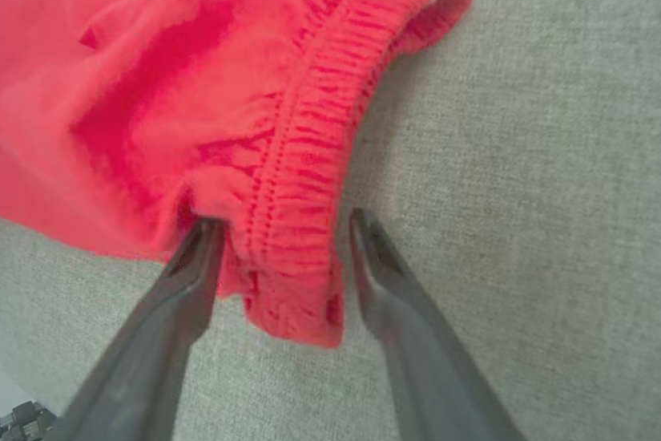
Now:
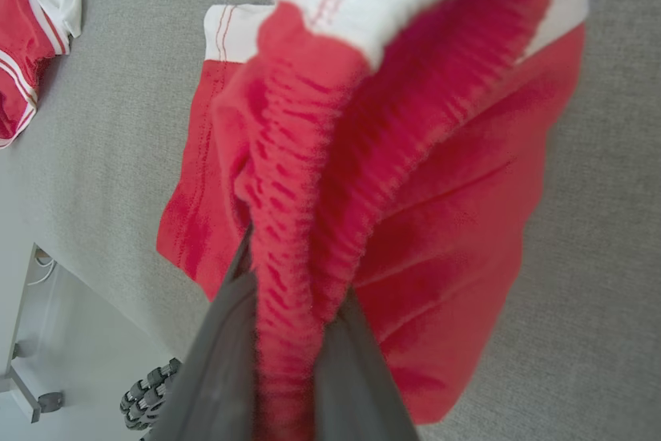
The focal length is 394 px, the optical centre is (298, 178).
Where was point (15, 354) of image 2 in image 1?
out of view
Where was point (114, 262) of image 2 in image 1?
out of view
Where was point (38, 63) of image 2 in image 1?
out of view
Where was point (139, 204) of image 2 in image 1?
out of view
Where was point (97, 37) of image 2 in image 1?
out of view
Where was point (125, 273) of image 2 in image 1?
out of view
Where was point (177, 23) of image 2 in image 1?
out of view
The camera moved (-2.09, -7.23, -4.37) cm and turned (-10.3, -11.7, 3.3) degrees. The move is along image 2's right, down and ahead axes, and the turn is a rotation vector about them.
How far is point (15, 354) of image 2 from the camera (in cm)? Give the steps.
Same point in image 1: out of view, so can't triangulate
Depth by eye ~ 105.2 cm
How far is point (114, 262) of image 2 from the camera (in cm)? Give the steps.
Same point in image 1: out of view, so can't triangulate
Depth by eye ~ 31.3 cm
